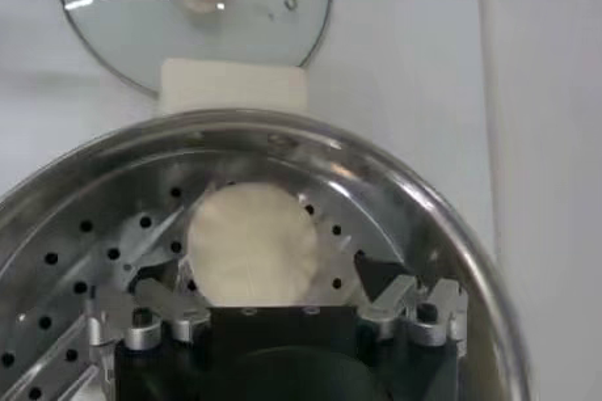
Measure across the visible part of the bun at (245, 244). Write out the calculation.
Real span: about 6.9 cm
Edge pixels: (186, 244), (319, 244)
Apparent span = 319 - 186 = 133 px
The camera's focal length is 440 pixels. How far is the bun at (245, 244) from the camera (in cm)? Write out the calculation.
Depth = focal length * real span / apparent span = 440 * 6.9 / 133 = 22.8 cm
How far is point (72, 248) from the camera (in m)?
0.235
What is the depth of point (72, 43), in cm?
40.4
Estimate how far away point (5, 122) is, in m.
0.381
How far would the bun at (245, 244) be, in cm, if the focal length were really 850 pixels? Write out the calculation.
Depth = focal length * real span / apparent span = 850 * 6.9 / 133 = 44.1 cm
